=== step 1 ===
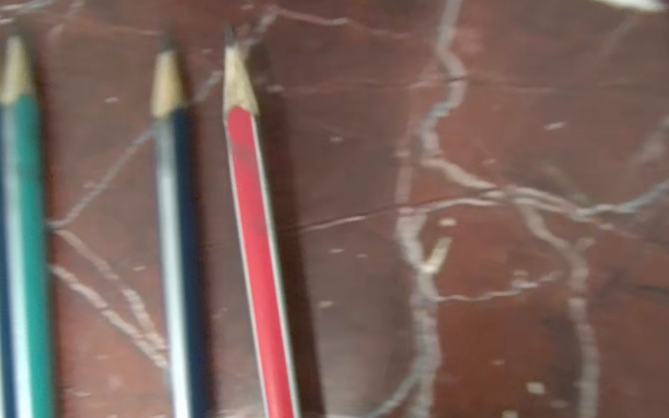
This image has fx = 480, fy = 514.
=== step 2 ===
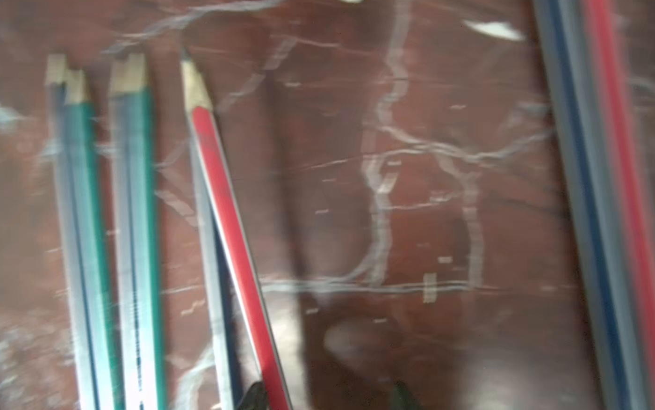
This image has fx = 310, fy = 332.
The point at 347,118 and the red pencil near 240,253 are 5.9 centimetres apart.
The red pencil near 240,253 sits 11.3 centimetres from the camera.
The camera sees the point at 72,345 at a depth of 13.6 centimetres.
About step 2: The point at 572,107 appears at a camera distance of 9.2 centimetres.
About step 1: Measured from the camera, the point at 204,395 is 10.5 centimetres away.
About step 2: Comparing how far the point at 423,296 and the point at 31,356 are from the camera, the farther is the point at 31,356.
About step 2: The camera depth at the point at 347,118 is 11.1 centimetres.
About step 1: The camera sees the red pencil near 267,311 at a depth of 9.9 centimetres.
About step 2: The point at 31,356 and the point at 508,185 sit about 20.9 centimetres from each other.
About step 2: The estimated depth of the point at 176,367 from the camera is 12.4 centimetres.
